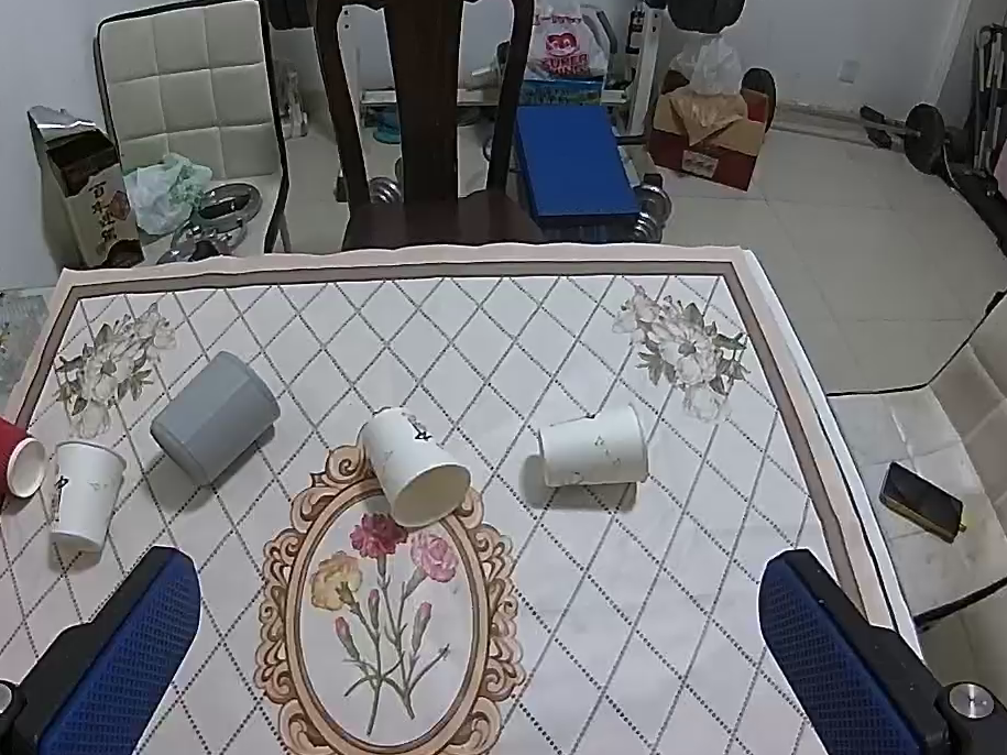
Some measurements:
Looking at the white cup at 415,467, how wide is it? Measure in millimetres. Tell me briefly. 61 mm, roughly.
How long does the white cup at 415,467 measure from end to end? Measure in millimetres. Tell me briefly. Estimated 106 mm.
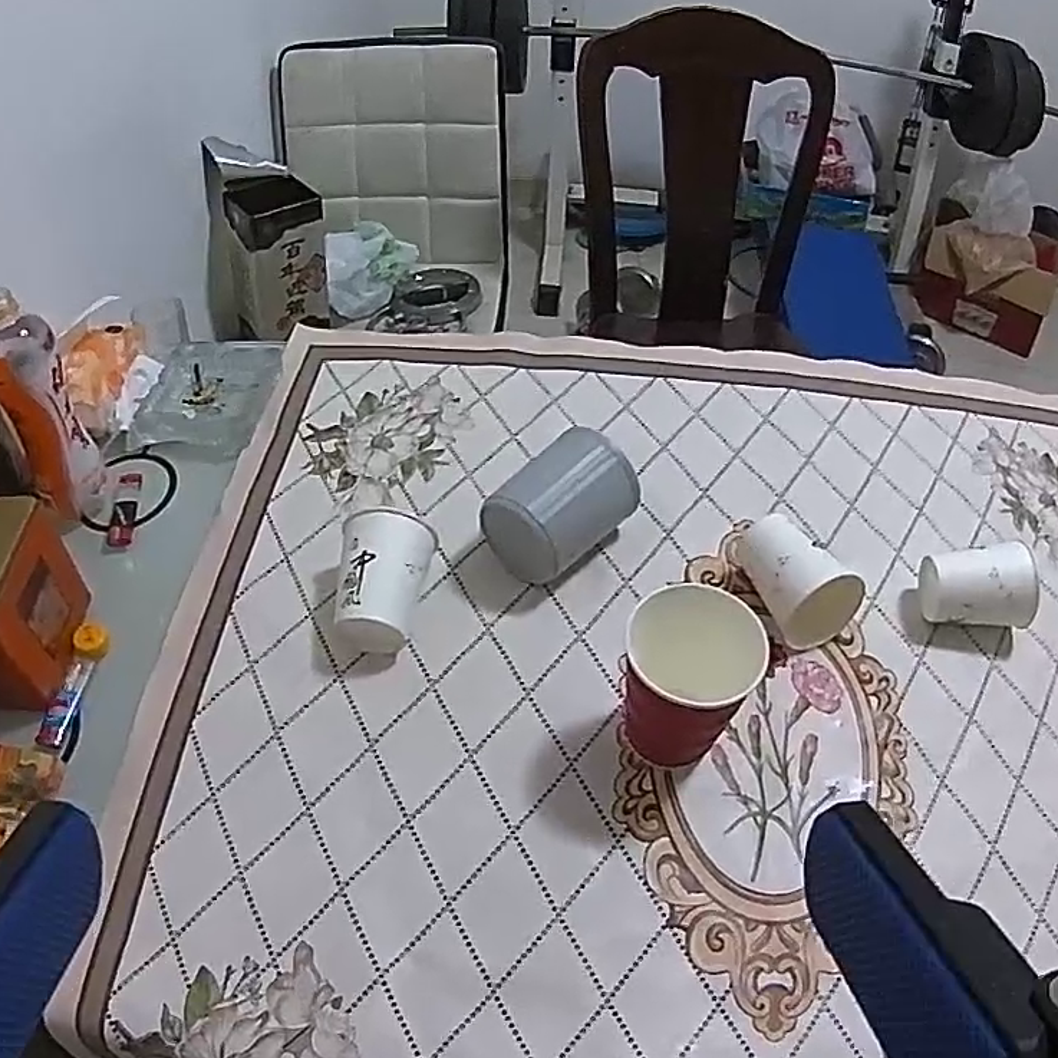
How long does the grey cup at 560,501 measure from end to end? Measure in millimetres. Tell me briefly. Estimated 124 mm.
